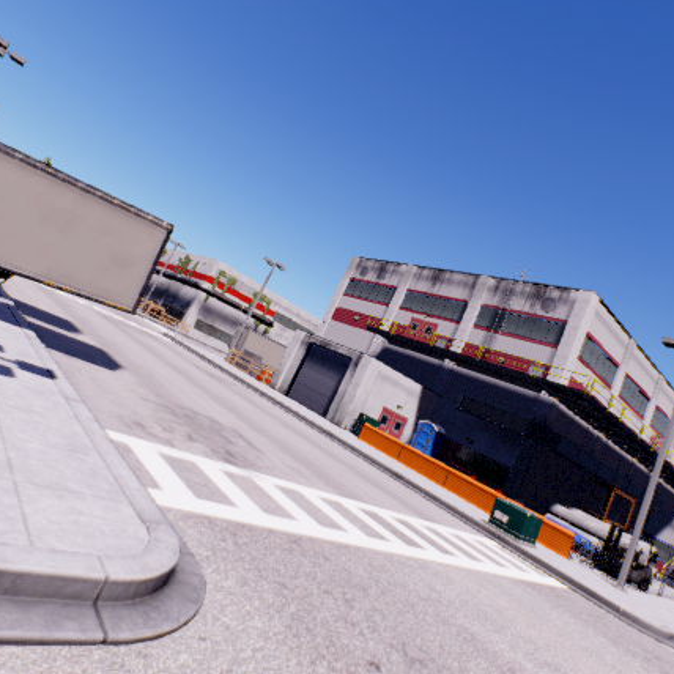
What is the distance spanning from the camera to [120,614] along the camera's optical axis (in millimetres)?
4366

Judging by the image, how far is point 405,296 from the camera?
1759 inches

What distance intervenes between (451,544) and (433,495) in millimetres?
7005

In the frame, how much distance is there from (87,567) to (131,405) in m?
8.36

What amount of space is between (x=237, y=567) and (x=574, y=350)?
3077cm

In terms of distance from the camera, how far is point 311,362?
37613 mm

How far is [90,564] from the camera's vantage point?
4.40m

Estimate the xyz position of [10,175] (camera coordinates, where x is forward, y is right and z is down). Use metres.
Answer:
(12.06, -7.95, -3.97)

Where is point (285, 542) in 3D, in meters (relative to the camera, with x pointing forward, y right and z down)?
(8.14, -0.77, 3.10)

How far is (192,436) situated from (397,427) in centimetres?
2553

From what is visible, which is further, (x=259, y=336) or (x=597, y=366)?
(x=259, y=336)

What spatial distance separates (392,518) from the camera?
13.9 meters

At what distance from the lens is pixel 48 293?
3073 centimetres

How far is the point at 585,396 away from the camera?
27811mm

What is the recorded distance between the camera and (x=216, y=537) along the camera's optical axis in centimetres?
703

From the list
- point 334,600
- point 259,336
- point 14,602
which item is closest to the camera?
point 14,602

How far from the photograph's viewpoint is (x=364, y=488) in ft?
53.7

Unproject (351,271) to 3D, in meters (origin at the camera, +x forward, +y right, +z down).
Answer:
(50.79, 1.60, -6.82)

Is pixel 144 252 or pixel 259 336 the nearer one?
pixel 144 252

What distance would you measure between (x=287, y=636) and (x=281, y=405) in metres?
24.9

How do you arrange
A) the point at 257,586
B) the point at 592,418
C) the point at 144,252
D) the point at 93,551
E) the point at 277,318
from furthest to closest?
the point at 277,318
the point at 592,418
the point at 144,252
the point at 257,586
the point at 93,551

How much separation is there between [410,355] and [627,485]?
18.9 meters

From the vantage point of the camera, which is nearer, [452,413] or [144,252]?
[144,252]
